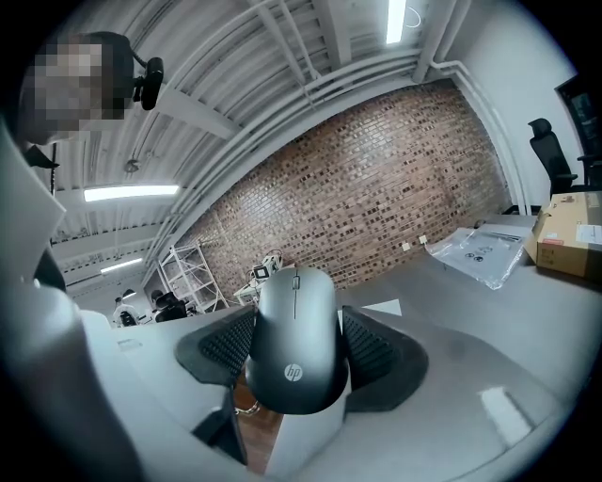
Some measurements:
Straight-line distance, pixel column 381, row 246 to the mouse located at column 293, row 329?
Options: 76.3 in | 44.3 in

76.3 in

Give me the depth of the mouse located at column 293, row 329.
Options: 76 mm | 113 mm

76 mm

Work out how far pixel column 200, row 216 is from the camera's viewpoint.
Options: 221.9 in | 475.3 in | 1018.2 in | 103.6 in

103.6 in

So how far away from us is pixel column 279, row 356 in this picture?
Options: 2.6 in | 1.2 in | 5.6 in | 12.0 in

2.6 in

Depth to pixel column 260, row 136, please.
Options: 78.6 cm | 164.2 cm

164.2 cm

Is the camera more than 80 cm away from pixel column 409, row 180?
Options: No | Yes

Yes

